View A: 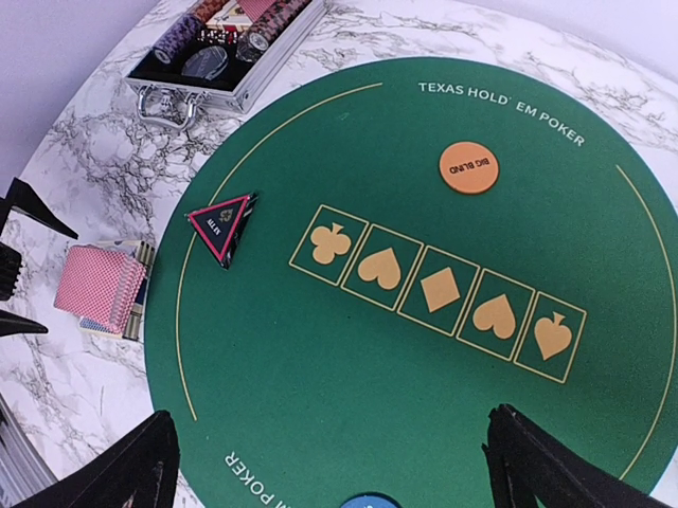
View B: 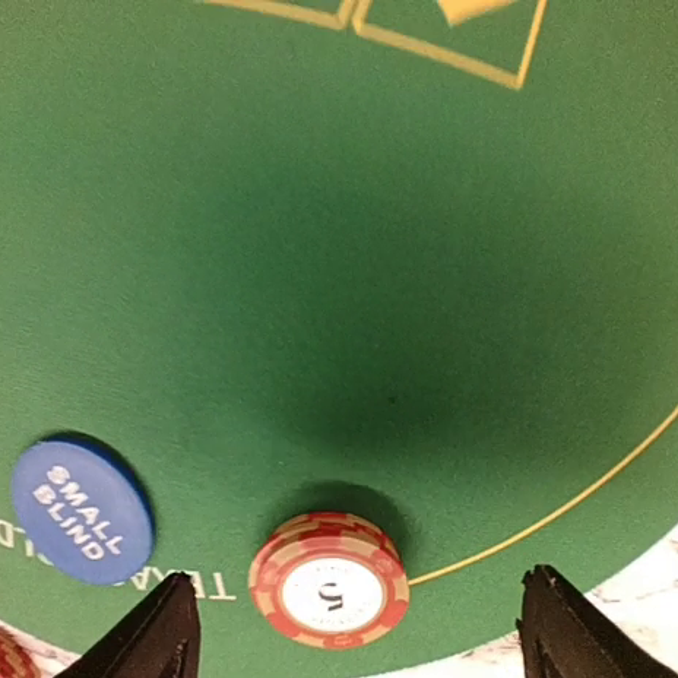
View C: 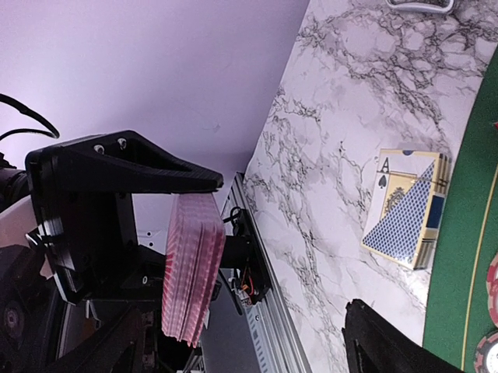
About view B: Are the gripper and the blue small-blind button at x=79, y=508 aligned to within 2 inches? nope
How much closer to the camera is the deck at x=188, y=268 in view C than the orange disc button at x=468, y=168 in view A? 7.3 inches
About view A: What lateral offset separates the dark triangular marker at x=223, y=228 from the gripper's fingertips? 3.5 inches to the left
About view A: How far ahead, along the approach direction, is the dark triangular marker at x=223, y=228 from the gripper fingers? 8.3 inches
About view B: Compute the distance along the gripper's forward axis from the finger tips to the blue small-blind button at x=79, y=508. 1.2 inches
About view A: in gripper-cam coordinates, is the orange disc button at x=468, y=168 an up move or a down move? up
